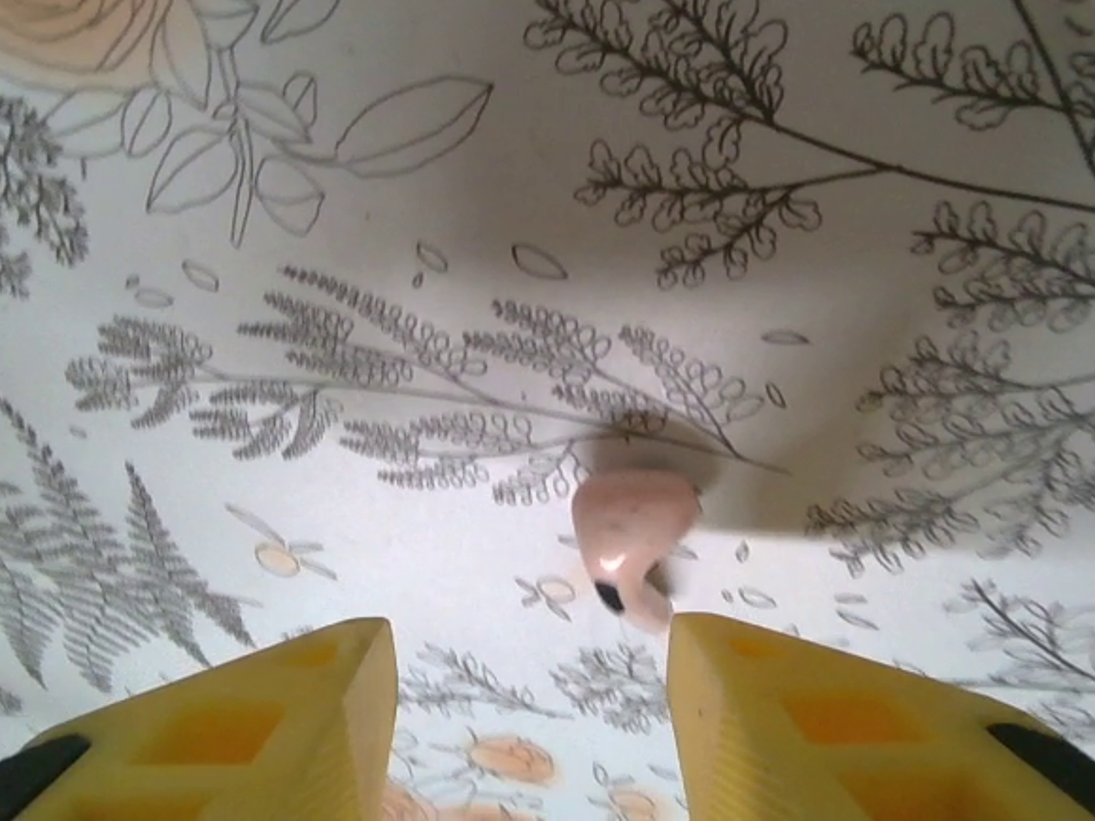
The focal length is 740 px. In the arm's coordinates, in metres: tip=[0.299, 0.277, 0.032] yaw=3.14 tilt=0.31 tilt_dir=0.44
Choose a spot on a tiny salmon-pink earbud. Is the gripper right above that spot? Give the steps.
Tiny salmon-pink earbud: pixel (633, 514)
Going straight down, the gripper lands at: (568, 533)
Gap right in the image ~ 0.010 m
Gap up in the image ~ 0.014 m
Image right, in the arm's axes = (cos(yaw), sin(yaw)) = (cos(3.14), sin(3.14)) = (-1.000, 0.002)
Image up, in the arm's axes = (-sin(yaw), cos(yaw)) = (-0.002, -1.000)
Move = gap right * image right + gap up * image up = 0.010 * (-1.000, 0.002) + 0.014 * (-0.002, -1.000) = (-0.010, -0.014) m
Goal = tip + move = (0.299, 0.277) + (-0.010, -0.014) = (0.289, 0.263) m
Length of the move = sqrt((-0.010)**2 + (-0.014)**2) = 0.017 m
Lined up (within 0.02 m)? 0.017 < 0.02, so yes
